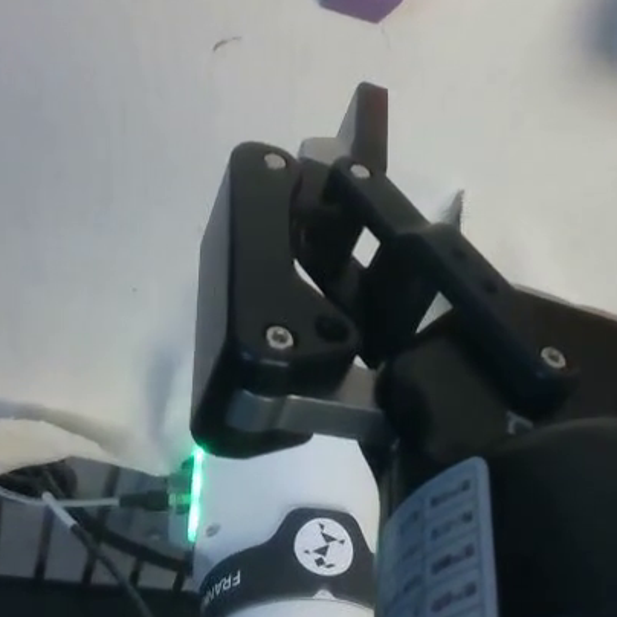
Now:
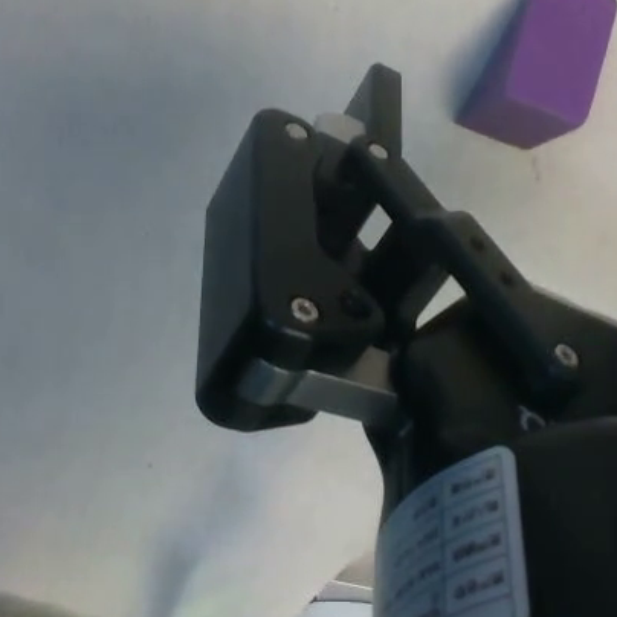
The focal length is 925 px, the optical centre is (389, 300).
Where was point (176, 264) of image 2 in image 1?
[132, 128]
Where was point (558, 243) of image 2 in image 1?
[412, 93]
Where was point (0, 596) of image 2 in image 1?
[31, 405]
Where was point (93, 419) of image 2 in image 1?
[86, 254]
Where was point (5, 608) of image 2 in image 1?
[36, 415]
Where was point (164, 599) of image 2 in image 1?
[157, 397]
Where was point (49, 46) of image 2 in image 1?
out of view
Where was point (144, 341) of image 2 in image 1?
[116, 190]
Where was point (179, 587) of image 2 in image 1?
[167, 386]
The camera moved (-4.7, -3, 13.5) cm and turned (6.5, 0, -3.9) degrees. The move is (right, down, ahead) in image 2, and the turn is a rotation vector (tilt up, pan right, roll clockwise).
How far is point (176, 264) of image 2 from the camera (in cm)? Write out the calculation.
In image 1: (132, 128)
Lens distortion: small
Without the rotation = (132, 128) rotated by (-6.5, 0, 3.9) degrees = (145, 218)
Parallax in y = 218 - 264 = -46 px
Pixels from centre = 218 - 300 = -82 px
Depth = (focal length * move down - pixels from centre * move ahead) / parallax = (925 * (-3) - (-82) * 13.5) / (-46) = (-2775 - (-1107)) / (-46) = -1668 / (-46) = 36.3 cm
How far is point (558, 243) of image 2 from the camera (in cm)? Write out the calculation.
In image 1: (412, 93)
Lens distortion: small
Without the rotation = (412, 93) rotated by (-6.5, 0, 3.9) degrees = (422, 203)
Parallax in x = 422 - 558 = -136 px
Pixels from centre = 422 - 389 = 33 px
Depth = (focal length * move right - pixels from centre * move ahead) / parallax = (925 * (-4.7) - 33 * 13.5) / (-136) = (-4347.5 - 445.5) / (-136) = -4793 / (-136) = 35.2 cm
